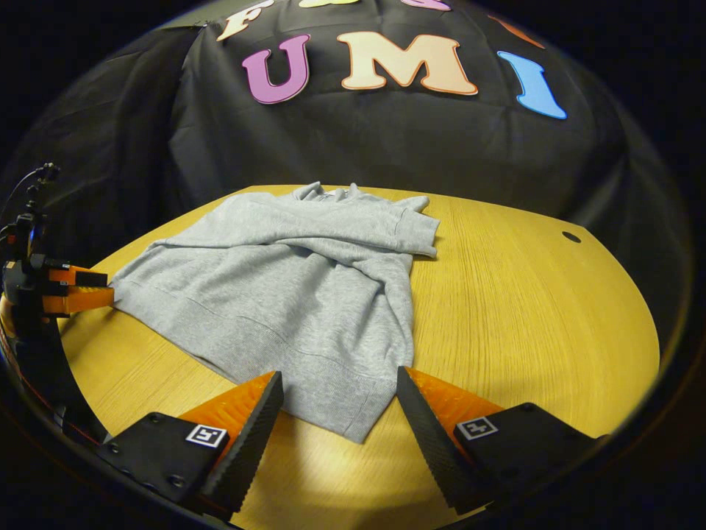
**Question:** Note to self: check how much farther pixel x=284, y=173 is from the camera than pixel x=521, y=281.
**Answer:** Approx. 0.487 m.

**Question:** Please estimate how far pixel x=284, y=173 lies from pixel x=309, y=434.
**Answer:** Approx. 0.806 m.

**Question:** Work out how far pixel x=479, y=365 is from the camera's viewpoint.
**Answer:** Approx. 0.147 m.

